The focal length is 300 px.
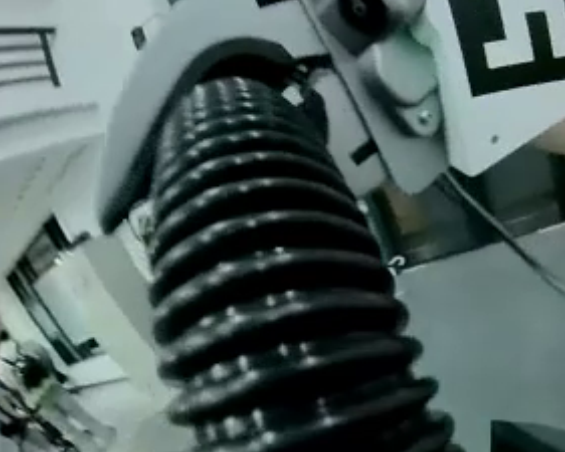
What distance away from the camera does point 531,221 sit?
2.034m

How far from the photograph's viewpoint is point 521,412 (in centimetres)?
84.0

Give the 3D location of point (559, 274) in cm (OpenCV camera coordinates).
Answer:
(177.9, 26.7, 142.1)

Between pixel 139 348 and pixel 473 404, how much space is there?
330.2cm

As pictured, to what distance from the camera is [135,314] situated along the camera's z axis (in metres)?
3.163

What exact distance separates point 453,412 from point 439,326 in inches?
26.80

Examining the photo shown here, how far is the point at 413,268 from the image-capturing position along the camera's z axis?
256.7cm

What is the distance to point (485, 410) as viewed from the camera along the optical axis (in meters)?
0.966

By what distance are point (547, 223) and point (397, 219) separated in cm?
138.7

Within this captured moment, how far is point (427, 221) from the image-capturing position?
244.1cm

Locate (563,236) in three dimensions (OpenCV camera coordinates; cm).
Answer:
(219.9, -0.5, 175.1)

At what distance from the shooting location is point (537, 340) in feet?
3.598

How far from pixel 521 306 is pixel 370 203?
4.885 ft

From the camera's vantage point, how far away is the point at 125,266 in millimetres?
3199

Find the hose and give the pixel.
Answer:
(282, 350)
